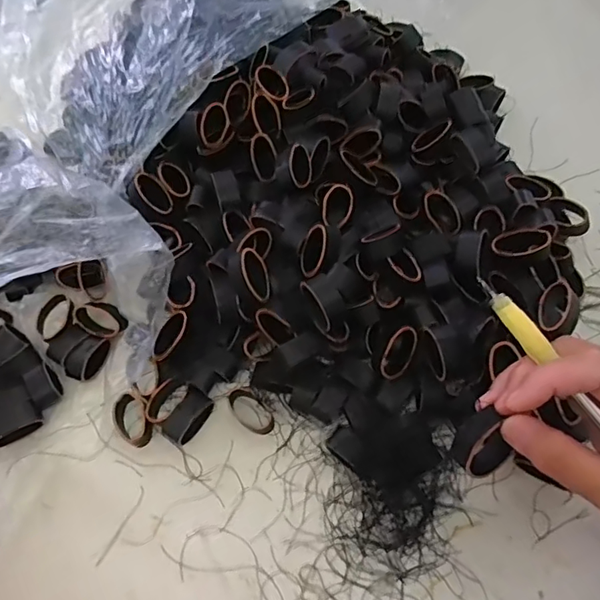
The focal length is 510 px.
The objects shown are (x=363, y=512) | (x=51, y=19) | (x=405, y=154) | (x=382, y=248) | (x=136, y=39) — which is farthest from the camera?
(x=51, y=19)

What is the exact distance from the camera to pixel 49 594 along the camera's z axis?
13.33 inches

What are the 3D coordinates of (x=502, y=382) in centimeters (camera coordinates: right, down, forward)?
(11.3, 4.6, 28.3)

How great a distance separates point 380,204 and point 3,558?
379mm

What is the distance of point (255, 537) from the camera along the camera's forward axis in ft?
1.136

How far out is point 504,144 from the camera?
1.558 ft

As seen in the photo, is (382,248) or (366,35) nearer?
(382,248)

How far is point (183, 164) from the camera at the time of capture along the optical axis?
45.2 centimetres

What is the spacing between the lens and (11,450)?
0.380m

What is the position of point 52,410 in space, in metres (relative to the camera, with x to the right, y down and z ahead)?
(-0.194, 0.087, 0.397)

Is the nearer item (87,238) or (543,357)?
(543,357)

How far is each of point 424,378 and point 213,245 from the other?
0.653 feet

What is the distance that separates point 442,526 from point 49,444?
29.3 centimetres

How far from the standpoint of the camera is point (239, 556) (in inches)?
13.39

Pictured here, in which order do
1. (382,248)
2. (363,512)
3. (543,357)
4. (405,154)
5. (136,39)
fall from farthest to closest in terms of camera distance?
(136,39) → (405,154) → (382,248) → (363,512) → (543,357)

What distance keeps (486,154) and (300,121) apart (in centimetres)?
15.8

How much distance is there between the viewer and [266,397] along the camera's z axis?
38.9cm

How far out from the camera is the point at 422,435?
355 millimetres

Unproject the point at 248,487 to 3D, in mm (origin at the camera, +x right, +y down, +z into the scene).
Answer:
(-37, 134, 364)

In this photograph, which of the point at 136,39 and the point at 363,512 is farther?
the point at 136,39

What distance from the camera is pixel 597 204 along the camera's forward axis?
0.451 meters

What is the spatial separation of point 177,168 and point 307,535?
0.311m

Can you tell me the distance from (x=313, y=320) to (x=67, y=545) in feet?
0.764
